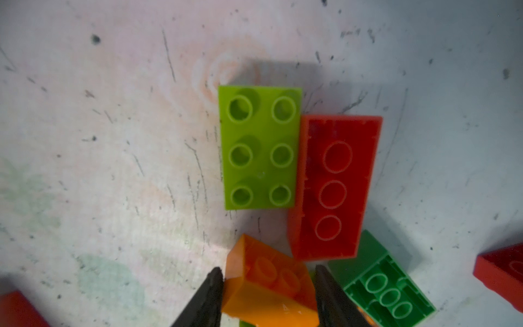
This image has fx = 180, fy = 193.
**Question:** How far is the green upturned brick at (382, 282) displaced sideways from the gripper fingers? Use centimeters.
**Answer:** right: 6.6 centimeters

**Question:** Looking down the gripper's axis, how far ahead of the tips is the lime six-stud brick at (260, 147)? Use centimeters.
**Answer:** 0.7 centimeters

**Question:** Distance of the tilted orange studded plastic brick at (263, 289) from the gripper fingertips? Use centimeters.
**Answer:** 1.4 centimeters

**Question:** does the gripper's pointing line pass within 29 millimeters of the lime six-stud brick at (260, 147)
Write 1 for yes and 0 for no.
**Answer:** 0

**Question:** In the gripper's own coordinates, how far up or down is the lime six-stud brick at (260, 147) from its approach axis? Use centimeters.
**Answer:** up: 6.2 centimeters

